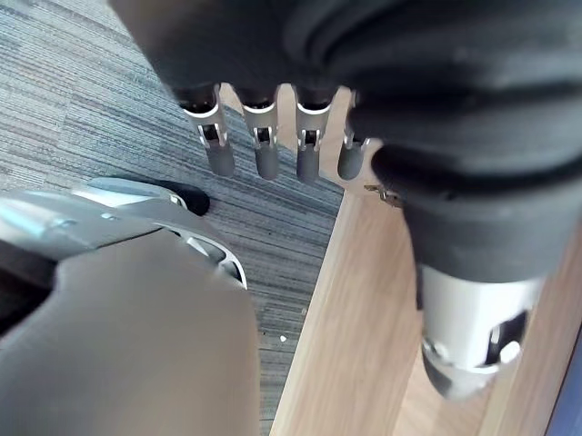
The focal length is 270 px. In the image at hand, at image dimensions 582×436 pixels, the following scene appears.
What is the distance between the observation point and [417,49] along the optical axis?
39 millimetres

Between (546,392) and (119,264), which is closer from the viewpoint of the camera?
(119,264)

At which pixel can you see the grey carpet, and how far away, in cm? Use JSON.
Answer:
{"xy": [91, 118], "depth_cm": 49.8}

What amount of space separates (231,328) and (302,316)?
0.595 metres

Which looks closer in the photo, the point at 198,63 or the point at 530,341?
the point at 198,63

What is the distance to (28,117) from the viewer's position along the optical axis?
460mm

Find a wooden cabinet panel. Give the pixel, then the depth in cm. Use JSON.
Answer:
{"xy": [355, 327], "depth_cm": 71.1}

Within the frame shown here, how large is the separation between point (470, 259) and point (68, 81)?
26.05 inches

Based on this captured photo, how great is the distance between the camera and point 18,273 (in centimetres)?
9.9

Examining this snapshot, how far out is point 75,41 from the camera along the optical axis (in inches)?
18.72

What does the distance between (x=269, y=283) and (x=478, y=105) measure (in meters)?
0.665

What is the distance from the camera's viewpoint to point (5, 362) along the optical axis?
0.071 meters

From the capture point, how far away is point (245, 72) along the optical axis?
0.063 meters

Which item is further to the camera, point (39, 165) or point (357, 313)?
point (357, 313)

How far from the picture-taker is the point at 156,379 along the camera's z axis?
103 mm

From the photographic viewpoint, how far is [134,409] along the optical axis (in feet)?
0.296

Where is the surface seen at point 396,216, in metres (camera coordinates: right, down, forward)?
(0.250, -0.024, 0.719)

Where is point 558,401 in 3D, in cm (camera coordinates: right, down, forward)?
(34.5, 23.6, 36.3)

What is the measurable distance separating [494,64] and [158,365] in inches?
5.14
